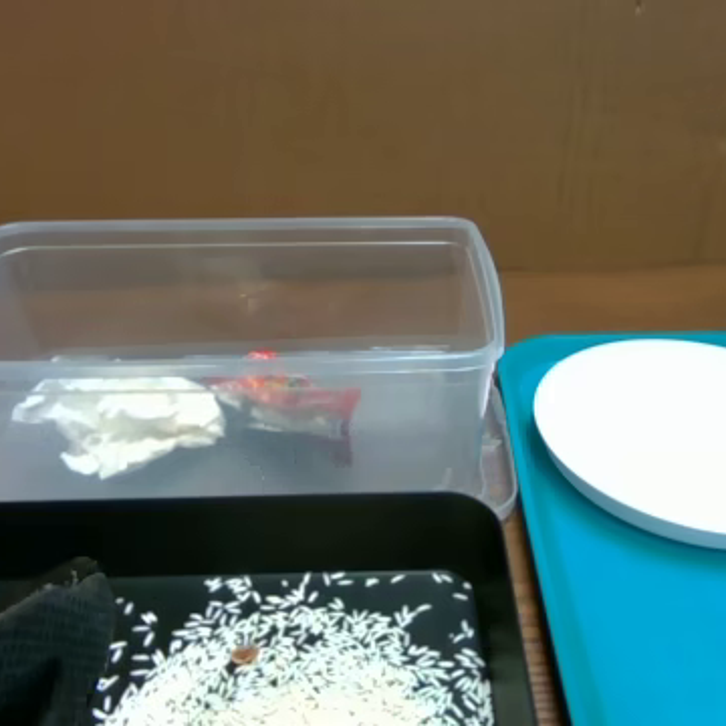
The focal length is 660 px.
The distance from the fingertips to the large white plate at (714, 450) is 327mm.
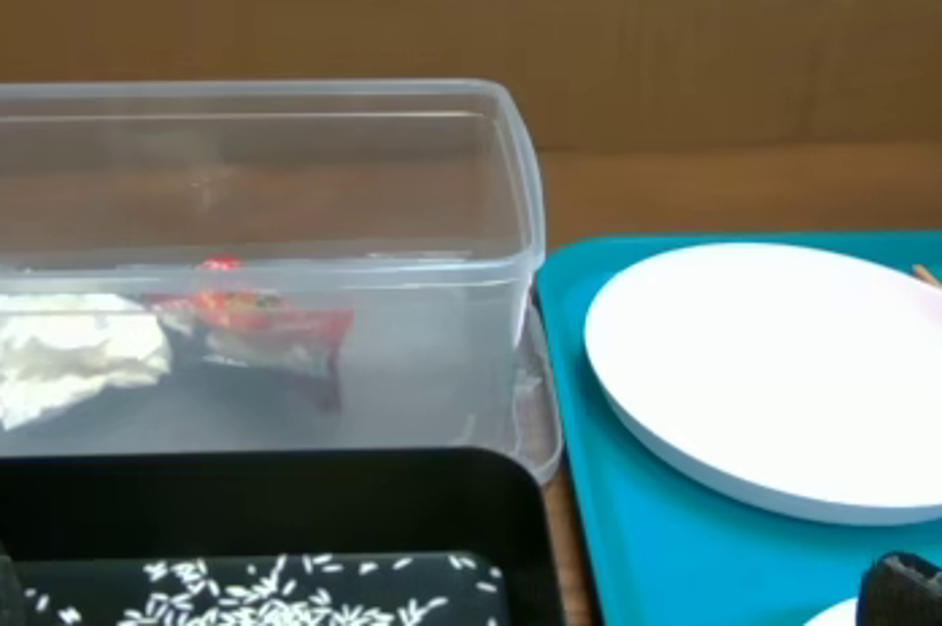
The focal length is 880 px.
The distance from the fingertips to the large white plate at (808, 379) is 331mm.
